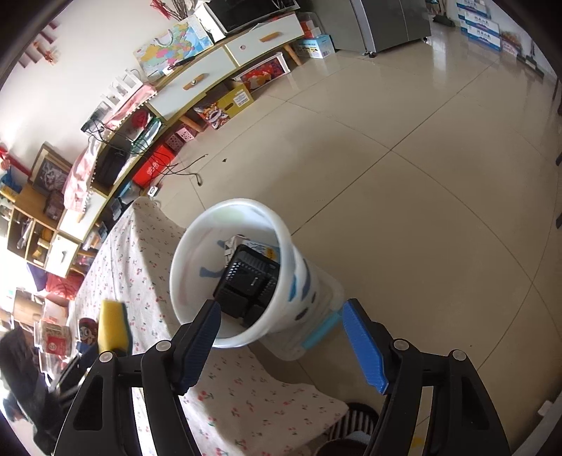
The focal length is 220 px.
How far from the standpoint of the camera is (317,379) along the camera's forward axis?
429 mm

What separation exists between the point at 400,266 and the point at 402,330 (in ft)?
0.491

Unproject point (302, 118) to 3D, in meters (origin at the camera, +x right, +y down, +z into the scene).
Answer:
(0.083, -0.530, 0.773)

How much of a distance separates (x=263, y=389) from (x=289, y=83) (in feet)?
4.295

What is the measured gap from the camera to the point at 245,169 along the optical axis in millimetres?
771

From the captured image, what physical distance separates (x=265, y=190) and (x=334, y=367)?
554mm

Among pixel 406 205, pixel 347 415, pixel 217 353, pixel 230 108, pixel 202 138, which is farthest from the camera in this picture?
pixel 202 138

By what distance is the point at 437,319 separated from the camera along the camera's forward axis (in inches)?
14.78

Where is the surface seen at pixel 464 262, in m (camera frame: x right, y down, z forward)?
(0.439, 0.037, 0.385)

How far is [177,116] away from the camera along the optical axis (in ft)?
2.903

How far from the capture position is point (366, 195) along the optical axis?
549mm

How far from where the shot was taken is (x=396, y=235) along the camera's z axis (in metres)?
0.482

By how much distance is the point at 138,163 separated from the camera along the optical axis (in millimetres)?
976

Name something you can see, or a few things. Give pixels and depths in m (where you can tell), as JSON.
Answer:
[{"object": "sponge", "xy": [111, 326]}, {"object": "small carton", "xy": [260, 249]}, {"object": "black plastic tray", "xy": [249, 281], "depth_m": 0.292}, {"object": "clear plastic holder", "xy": [327, 309]}, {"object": "bin", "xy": [190, 267], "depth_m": 0.310}, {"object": "tiled floor", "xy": [422, 210], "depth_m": 0.472}]

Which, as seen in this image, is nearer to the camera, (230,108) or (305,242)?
(305,242)

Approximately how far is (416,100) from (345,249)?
72.1 centimetres

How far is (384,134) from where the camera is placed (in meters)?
0.597
